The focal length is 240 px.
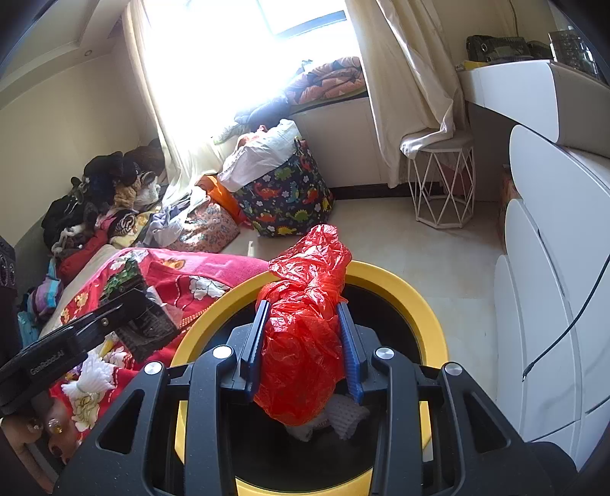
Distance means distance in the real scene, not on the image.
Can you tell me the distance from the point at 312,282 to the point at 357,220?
1.23m

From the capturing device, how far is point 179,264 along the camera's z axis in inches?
17.85

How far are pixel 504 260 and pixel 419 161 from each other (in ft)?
2.19

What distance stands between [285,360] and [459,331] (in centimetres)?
75.0

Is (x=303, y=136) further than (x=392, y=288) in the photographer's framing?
Yes

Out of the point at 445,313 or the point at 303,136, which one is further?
the point at 303,136

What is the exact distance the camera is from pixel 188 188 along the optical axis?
156.3cm

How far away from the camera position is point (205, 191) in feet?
5.11

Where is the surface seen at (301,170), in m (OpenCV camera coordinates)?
(-0.010, -0.418, 1.185)

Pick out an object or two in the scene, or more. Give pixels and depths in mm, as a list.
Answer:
- red plastic bag (305, 324): 95 mm

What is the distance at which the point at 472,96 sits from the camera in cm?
59.6

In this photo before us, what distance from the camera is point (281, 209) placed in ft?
4.06

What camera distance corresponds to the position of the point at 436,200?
1.13 m

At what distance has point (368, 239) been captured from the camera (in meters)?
1.15

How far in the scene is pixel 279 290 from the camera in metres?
0.13

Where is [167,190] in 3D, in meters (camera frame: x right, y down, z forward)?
(-1.087, -0.481, 1.606)

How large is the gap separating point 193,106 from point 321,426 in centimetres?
209.2

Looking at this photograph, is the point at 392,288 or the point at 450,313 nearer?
the point at 392,288
